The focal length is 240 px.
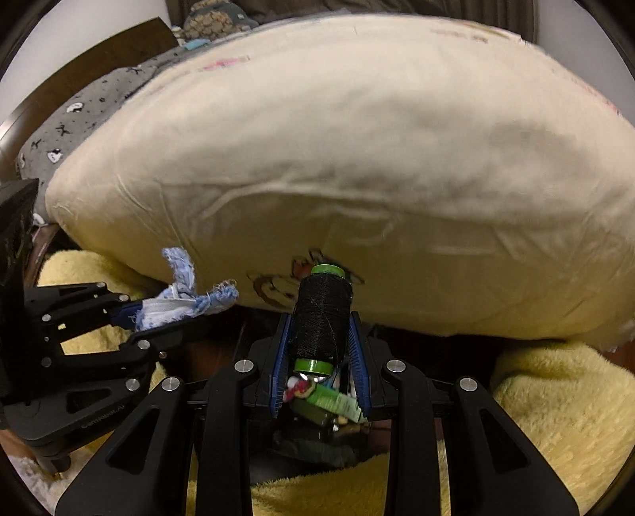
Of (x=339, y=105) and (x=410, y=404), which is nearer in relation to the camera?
(x=410, y=404)

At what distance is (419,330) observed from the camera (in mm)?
233

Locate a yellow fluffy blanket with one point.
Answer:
[556, 404]

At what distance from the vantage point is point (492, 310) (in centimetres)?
16.1

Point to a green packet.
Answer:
(337, 401)

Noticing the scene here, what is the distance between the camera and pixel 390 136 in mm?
99

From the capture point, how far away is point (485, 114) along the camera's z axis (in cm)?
8.1

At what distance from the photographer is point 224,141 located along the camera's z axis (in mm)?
122

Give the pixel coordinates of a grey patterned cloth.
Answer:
[79,118]

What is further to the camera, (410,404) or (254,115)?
(254,115)

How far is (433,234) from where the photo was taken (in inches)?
4.74

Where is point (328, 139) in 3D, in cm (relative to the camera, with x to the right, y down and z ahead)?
(0.5, -5.9, 10.8)

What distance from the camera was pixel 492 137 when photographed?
83mm

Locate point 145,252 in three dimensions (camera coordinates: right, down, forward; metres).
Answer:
(-0.190, -0.010, 0.223)

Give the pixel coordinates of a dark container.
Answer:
(313, 444)

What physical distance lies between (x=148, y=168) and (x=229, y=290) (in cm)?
11.8

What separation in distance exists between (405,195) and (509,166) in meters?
0.06

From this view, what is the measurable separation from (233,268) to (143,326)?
0.10 metres

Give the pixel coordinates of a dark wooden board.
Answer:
(99,52)

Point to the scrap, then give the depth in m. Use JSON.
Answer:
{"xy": [186, 301], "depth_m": 0.136}

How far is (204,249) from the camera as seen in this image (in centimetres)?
19.2

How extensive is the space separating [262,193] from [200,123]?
0.07 meters

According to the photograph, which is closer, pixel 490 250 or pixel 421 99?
pixel 421 99
